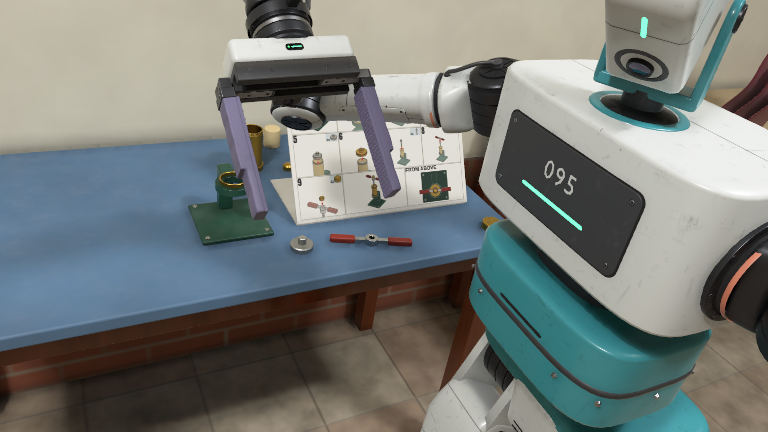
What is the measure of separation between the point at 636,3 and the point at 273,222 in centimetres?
90.1

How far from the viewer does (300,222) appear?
4.049 feet

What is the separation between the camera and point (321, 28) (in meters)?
1.50

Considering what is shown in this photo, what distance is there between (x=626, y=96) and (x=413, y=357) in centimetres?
152.1

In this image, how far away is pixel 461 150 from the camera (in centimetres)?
140.1

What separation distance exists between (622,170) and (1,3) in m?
1.21

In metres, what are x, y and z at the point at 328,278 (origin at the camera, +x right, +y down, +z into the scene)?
(-0.103, 0.116, 1.112)

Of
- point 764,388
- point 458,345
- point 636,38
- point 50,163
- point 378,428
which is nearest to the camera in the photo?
point 636,38

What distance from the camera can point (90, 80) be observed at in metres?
1.32

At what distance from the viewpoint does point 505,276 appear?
0.74 meters

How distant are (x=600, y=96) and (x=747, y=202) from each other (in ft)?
0.65

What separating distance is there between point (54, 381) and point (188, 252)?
911 mm

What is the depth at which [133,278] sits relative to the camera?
1029 millimetres

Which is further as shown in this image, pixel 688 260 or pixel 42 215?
pixel 42 215

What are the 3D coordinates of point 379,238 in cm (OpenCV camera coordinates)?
(-0.9, 4.6, 122.1)

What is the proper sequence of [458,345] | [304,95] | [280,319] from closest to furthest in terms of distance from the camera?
[304,95]
[458,345]
[280,319]

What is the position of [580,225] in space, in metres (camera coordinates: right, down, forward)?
(0.198, 0.010, 0.603)

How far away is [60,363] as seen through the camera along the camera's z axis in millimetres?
1673

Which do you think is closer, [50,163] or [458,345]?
[50,163]

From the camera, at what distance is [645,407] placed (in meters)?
0.69

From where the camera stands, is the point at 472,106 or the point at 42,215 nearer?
the point at 472,106

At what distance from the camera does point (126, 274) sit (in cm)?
103.5

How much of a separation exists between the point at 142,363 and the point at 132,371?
0.04m
